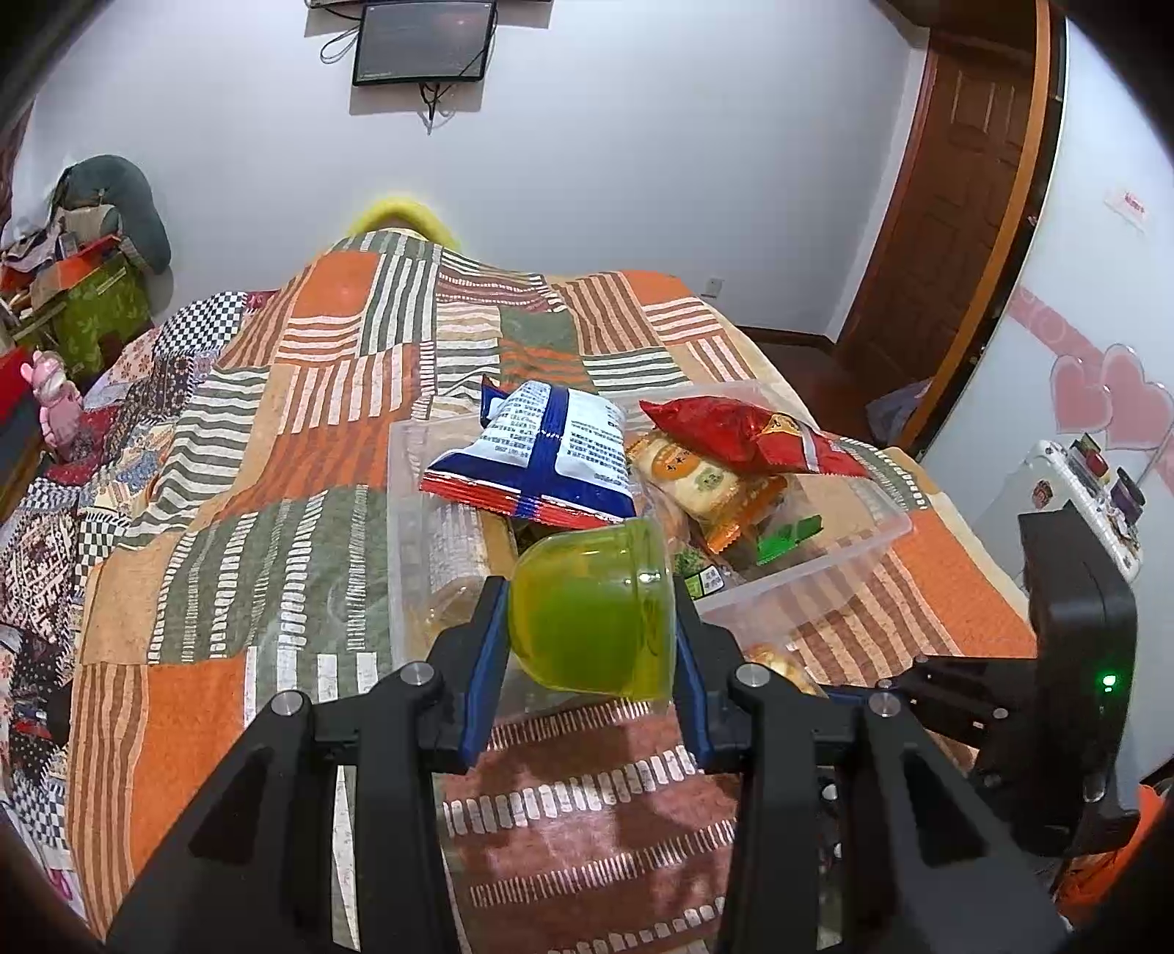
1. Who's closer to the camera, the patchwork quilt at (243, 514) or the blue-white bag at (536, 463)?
The blue-white bag.
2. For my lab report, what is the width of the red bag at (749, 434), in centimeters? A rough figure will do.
4 cm.
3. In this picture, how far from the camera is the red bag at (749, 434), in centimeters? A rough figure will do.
21 cm.
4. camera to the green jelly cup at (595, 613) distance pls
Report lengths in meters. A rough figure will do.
0.10 m.
